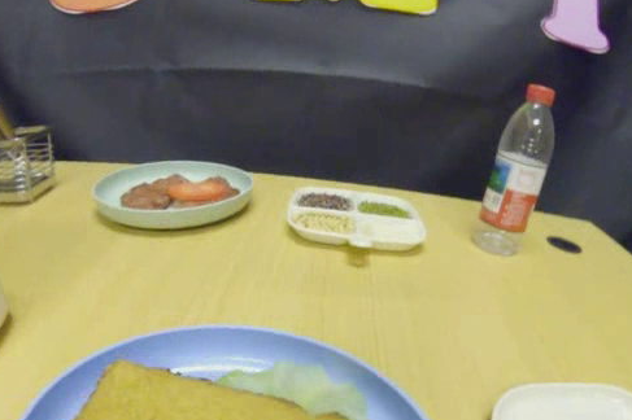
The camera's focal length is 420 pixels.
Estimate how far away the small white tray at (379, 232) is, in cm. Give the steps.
Actual span: about 16.7 cm
Edge pixels: (287, 210), (425, 227)
Span in pixels = sqrt((425 - 287)^2 + (227 - 210)^2) = 139 px
Distance from the camera = focal length * actual span / span in pixels = 420 * 16.7 / 139 = 50.5 cm
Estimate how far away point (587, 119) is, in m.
0.745
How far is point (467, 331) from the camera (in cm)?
32.8
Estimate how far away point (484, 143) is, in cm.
78.2
